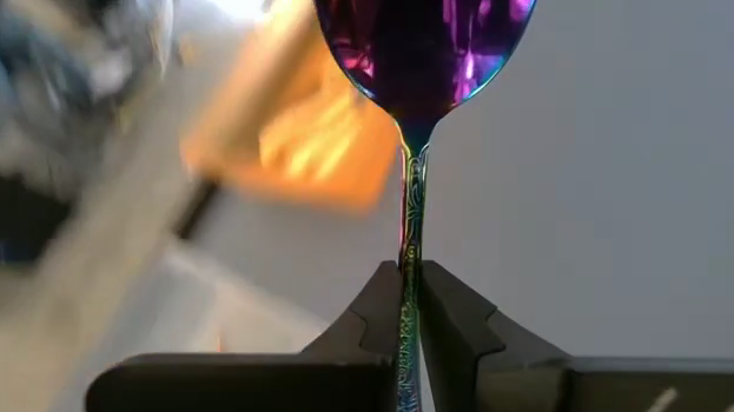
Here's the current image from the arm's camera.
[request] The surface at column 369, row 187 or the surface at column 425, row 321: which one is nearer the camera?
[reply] the surface at column 425, row 321
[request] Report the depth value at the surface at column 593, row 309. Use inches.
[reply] 8.4in
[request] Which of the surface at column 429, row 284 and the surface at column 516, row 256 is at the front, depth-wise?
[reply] the surface at column 429, row 284
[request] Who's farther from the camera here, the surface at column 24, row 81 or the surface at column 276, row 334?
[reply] the surface at column 24, row 81
